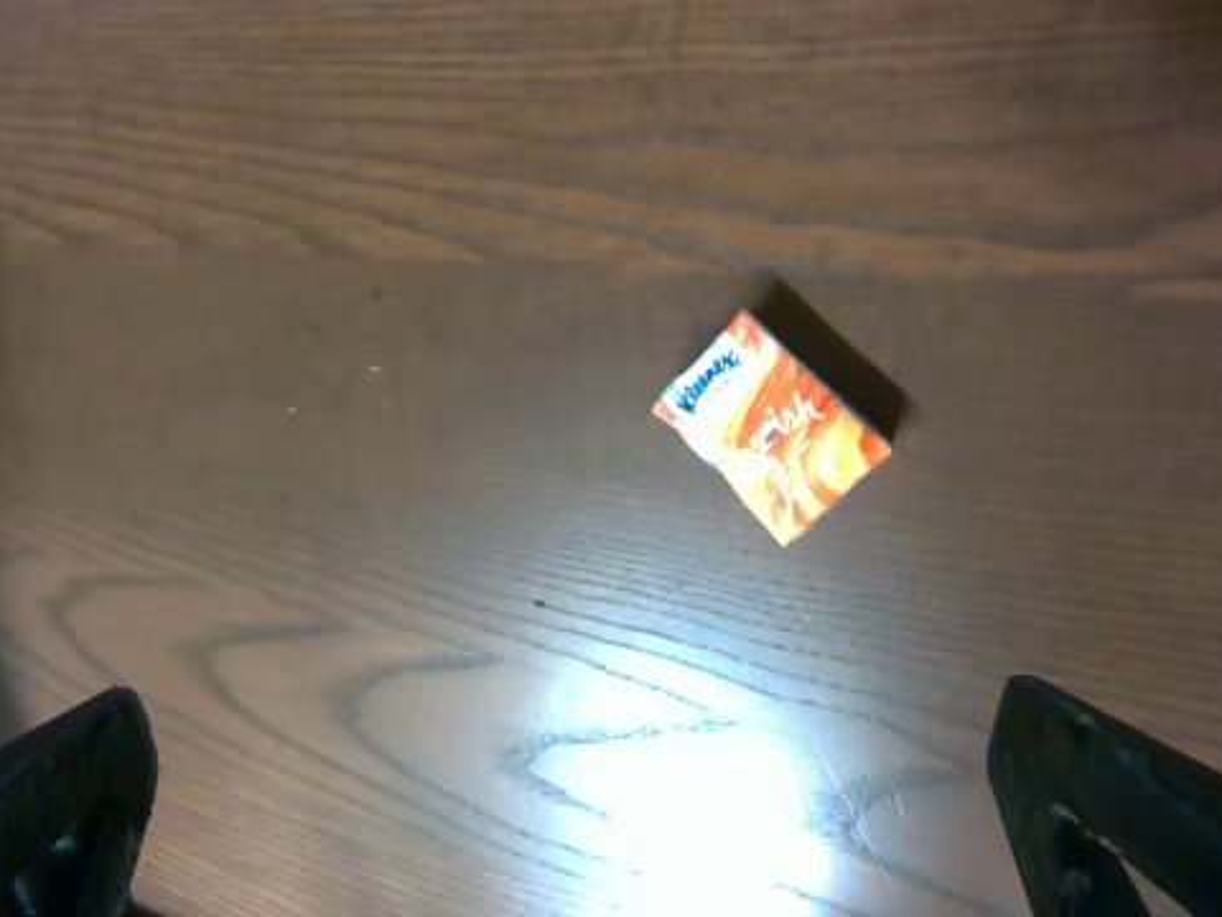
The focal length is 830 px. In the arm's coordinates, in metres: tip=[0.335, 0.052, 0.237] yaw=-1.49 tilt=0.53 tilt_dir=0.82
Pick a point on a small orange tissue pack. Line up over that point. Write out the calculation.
Small orange tissue pack: pixel (754, 411)
Where the gripper would land: (782, 527)
Gap right in the picture ~ -0.011 m
Gap up in the picture ~ 0.042 m
Picture right, in the arm's axes = (cos(yaw), sin(yaw)) = (cos(-1.49), sin(-1.49)) = (0.081, -0.997)
Picture up, in the arm's axes = (-sin(yaw), cos(yaw)) = (0.997, 0.081)
Move = gap right * picture right + gap up * picture up = -0.011 * (0.081, -0.997) + 0.042 * (0.997, 0.081) = (0.041, 0.014) m
Goal = tip + move = (0.335, 0.052) + (0.041, 0.014) = (0.376, 0.066) m
Distance to move = sqrt(0.041**2 + 0.014**2) = 0.043 m
Lined up before the move (within 0.02 m)? 0.043 >= 0.02, so no
